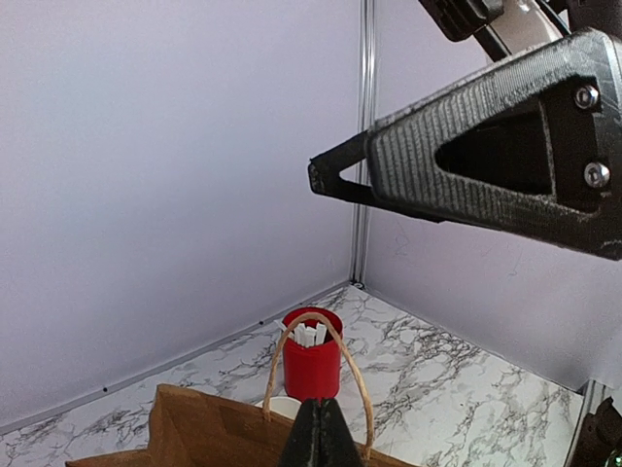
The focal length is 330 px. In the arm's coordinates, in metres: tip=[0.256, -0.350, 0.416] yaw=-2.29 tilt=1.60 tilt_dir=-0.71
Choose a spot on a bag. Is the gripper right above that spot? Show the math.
Bag: pixel (197, 428)
Spot straight below the gripper: below the picture
Error right in the picture ≈ -0.098 m
Error up in the picture ≈ 0.086 m
Picture right, in the arm's axes = (cos(yaw), sin(yaw)) = (cos(-2.29), sin(-2.29)) = (-0.659, -0.752)
Picture up, in the arm's axes = (-sin(yaw), cos(yaw)) = (0.752, -0.659)
Move = error right * picture right + error up * picture up = -0.098 * (-0.659, -0.752) + 0.086 * (0.752, -0.659) = (0.129, 0.017) m
Goal = tip + move = (0.256, -0.350) + (0.129, 0.017) = (0.385, -0.333) m
Length of the move = sqrt(0.129^2 + 0.017^2) = 0.130 m
Lined up (within 0.02 m)? 0.130 >= 0.02, so no
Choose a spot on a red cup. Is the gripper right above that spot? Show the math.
Red cup: pixel (312, 369)
Spot straight below the gripper: below the picture
Error right in the picture ≈ -0.004 m
Error up in the picture ≈ 0.322 m
Picture right, in the arm's axes = (cos(yaw), sin(yaw)) = (cos(-2.29), sin(-2.29)) = (-0.659, -0.752)
Picture up, in the arm's axes = (-sin(yaw), cos(yaw)) = (0.752, -0.659)
Move = error right * picture right + error up * picture up = -0.004 * (-0.659, -0.752) + 0.322 * (0.752, -0.659) = (0.245, -0.209) m
Goal = tip + move = (0.256, -0.350) + (0.245, -0.209) = (0.501, -0.559) m
Length of the move = sqrt(0.245^2 + (-0.209)^2) = 0.322 m
Lined up (within 0.02 m)? 0.322 >= 0.02, so no
